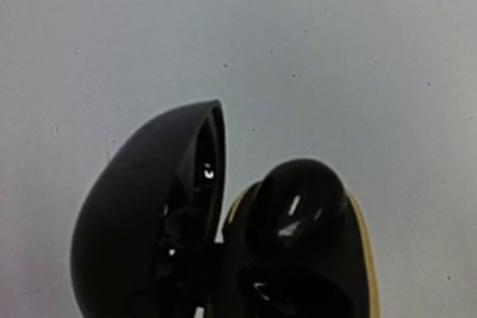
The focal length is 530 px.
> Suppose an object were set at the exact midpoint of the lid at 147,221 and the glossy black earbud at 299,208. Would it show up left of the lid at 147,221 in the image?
no
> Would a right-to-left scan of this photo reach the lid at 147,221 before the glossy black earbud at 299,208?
no
